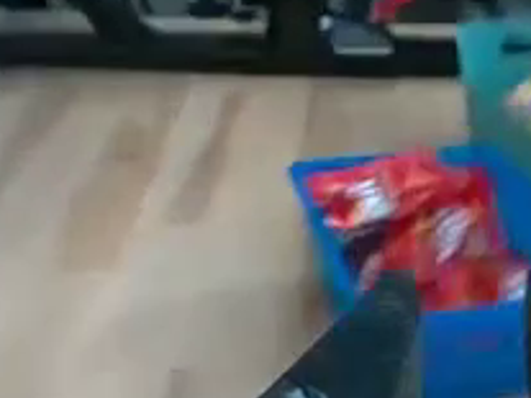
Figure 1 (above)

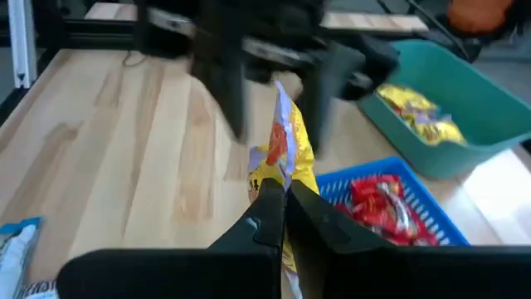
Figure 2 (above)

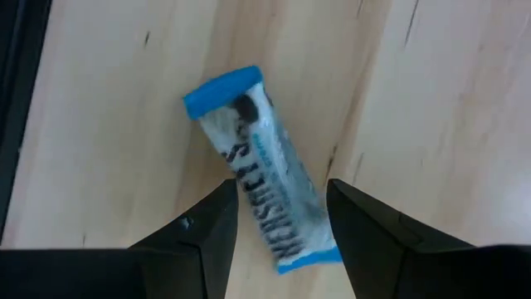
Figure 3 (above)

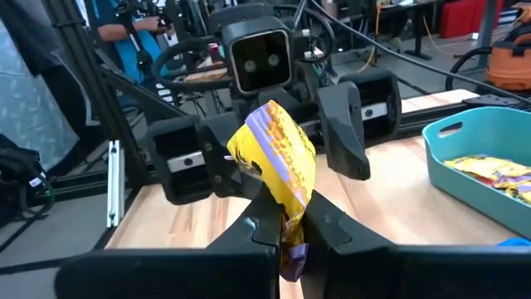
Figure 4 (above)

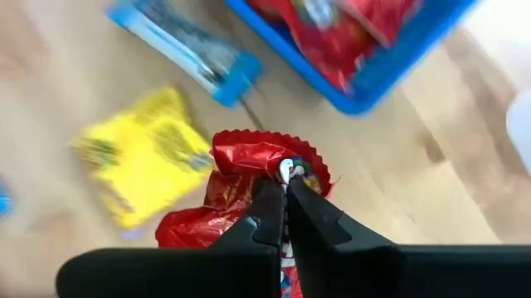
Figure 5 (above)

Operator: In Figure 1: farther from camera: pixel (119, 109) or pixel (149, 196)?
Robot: pixel (119, 109)
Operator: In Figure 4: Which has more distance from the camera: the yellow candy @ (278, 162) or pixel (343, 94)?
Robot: pixel (343, 94)
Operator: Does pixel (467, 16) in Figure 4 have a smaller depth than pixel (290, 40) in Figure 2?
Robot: no
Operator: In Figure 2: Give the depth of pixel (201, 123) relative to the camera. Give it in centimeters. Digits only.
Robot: 37.5
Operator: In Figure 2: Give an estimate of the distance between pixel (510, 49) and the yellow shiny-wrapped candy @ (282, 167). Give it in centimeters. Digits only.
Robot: 307.5
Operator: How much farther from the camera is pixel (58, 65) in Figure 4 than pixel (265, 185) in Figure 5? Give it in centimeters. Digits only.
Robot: 232.5
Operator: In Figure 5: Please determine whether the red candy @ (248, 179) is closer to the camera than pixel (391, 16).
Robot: yes
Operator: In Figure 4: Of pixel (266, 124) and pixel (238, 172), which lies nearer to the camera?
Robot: pixel (266, 124)
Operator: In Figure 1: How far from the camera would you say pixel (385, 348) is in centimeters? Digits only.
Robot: 8.0
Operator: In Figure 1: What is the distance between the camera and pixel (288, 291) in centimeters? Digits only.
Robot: 42.8
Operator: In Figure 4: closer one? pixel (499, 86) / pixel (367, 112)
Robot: pixel (367, 112)
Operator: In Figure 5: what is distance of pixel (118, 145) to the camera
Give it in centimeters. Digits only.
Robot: 15.2
